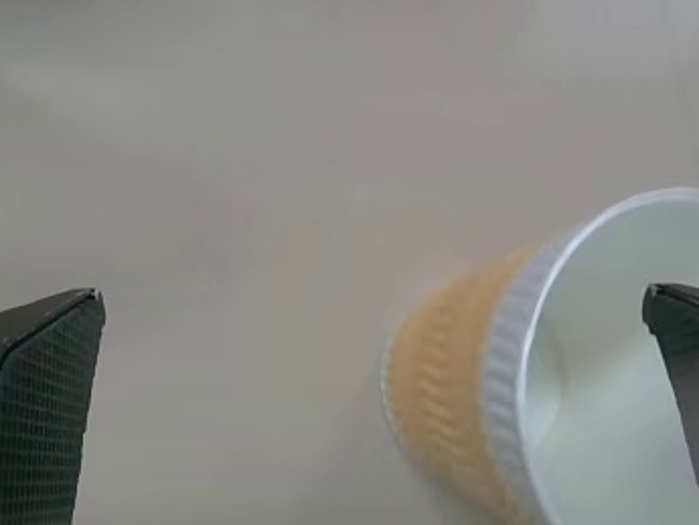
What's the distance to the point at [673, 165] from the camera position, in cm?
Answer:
27.3 centimeters
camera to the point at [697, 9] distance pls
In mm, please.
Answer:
287 millimeters
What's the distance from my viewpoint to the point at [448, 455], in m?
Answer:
0.188 meters
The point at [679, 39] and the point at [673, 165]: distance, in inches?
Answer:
1.8 inches
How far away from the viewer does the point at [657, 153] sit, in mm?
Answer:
271 millimeters
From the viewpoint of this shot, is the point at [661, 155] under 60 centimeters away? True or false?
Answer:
True
